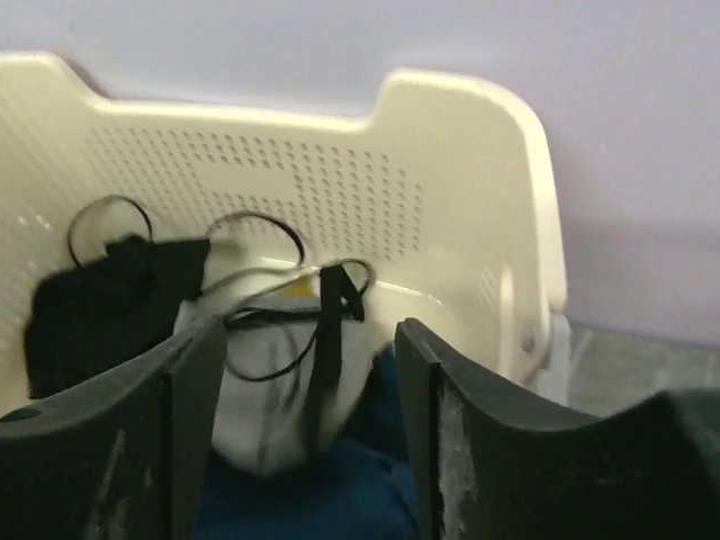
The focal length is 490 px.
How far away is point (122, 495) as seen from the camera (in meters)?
0.073

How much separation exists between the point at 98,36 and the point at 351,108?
16.0 cm

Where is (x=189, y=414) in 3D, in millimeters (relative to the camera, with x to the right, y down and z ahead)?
(-39, 33, 109)

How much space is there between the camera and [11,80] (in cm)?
29.4

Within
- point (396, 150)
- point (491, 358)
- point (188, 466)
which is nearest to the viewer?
point (188, 466)

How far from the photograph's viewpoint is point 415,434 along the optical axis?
0.118 m

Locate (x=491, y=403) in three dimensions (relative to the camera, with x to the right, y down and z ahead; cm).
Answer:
(2.1, 2.2, 8.2)

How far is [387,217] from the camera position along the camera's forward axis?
0.335 meters

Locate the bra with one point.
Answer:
(276, 371)

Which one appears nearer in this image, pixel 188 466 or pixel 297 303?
pixel 188 466

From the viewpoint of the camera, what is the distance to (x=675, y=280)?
1.092 feet

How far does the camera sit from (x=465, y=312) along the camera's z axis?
1.146 ft

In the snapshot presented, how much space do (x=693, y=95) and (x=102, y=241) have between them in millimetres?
414

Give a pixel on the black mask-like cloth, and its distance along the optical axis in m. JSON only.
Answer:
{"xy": [96, 309], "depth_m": 0.362}

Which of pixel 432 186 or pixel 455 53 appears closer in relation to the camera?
pixel 455 53

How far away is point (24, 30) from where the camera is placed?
0.958ft

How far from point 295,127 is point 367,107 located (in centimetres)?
4.5

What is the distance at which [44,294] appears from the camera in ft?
1.212

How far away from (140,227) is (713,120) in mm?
390
